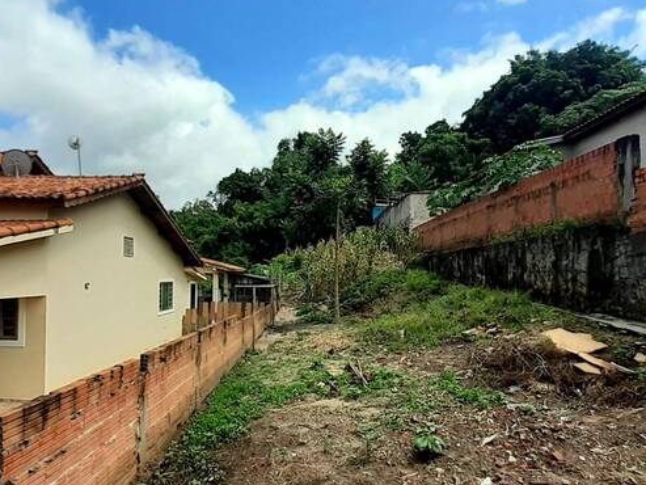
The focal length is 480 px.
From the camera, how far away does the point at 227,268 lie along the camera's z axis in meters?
18.8

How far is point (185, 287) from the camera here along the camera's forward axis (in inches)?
498

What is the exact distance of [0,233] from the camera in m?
5.09

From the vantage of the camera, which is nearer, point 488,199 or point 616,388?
point 616,388

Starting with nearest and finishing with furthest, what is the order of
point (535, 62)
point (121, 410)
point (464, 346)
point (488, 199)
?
point (121, 410) < point (464, 346) < point (488, 199) < point (535, 62)

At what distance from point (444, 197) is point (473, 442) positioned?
14.6 metres

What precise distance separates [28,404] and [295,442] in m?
2.83

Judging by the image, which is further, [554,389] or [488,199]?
[488,199]

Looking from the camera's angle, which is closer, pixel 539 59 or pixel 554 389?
pixel 554 389

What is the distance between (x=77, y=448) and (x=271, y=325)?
12.5 metres

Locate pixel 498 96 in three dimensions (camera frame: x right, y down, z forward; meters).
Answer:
(11.45, -9.52, 32.11)

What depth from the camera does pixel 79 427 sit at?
3.34 metres

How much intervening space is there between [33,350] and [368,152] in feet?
88.5

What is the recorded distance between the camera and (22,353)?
611cm

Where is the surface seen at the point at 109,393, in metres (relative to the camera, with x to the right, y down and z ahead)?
(-1.78, 1.26, 3.85)

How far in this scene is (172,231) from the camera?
35.0 feet

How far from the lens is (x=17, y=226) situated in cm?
547

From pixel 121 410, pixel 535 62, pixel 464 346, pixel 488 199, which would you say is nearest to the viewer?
pixel 121 410

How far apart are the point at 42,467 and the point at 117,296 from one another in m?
5.79

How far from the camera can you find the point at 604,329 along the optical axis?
6.55 metres

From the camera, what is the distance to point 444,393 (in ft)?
18.9

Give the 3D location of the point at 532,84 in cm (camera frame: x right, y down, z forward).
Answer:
(1271, -956, 2995)

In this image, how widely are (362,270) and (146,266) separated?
9745mm
